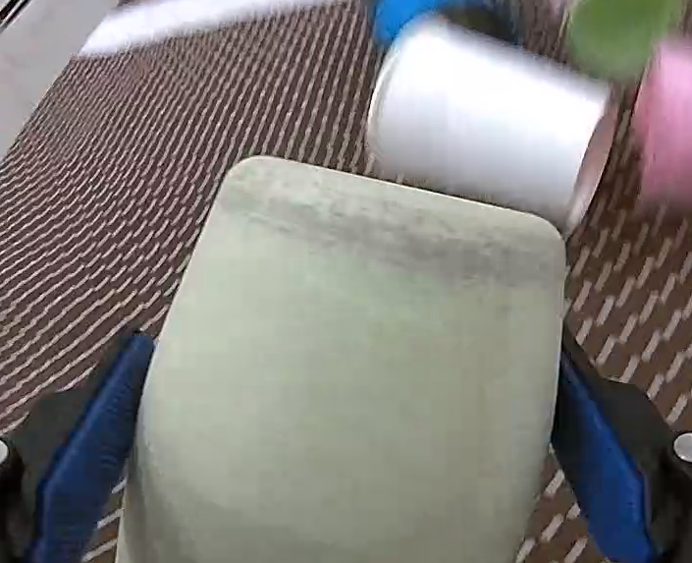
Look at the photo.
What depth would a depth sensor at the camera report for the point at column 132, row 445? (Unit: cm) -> 10.0 centimeters
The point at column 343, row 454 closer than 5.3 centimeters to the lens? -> no
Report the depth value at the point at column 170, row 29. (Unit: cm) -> 51.4 centimeters
